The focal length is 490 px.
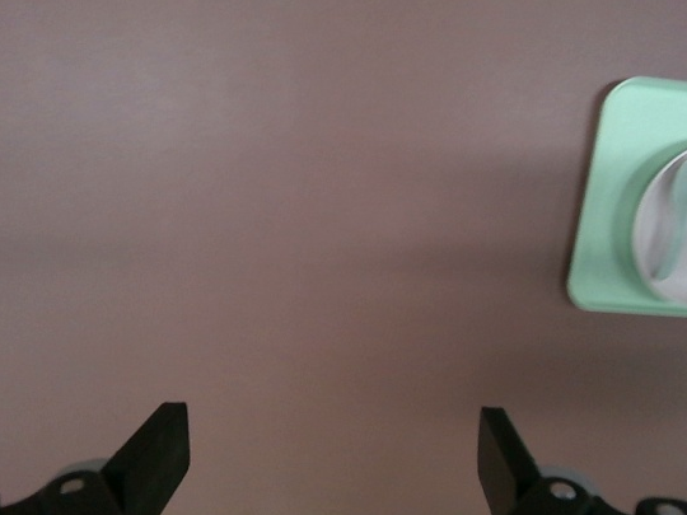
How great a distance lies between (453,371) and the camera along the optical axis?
1.964ft

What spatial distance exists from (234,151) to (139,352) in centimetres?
25.9

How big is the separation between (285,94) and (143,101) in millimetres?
147

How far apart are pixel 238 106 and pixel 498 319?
38.2 cm

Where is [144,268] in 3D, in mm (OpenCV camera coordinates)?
(-221, 13, 558)

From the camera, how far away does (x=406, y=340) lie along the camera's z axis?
1.926 feet

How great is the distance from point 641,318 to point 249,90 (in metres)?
0.53

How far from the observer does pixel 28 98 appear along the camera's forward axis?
0.51 m

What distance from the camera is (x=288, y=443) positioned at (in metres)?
0.62

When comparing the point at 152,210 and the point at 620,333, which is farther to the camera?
the point at 620,333

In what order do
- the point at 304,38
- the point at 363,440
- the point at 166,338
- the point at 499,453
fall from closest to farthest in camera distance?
the point at 499,453 < the point at 304,38 < the point at 166,338 < the point at 363,440

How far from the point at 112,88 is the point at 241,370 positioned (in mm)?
338

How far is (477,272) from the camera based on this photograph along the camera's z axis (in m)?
0.57

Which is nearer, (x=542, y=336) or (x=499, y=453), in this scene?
(x=499, y=453)

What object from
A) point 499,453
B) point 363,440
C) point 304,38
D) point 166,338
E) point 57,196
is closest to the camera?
point 499,453

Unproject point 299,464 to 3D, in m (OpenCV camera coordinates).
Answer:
(-0.054, 0.260, 0.624)

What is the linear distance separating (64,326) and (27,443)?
6.32 inches

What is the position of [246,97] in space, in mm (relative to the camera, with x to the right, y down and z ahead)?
(-101, -168, 516)

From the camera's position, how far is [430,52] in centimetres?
50.9

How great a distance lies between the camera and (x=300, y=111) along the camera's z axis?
1.709 ft

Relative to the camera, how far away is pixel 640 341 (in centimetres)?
59.7

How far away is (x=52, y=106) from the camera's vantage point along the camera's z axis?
51.3 cm

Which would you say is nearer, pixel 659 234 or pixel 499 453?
pixel 499 453
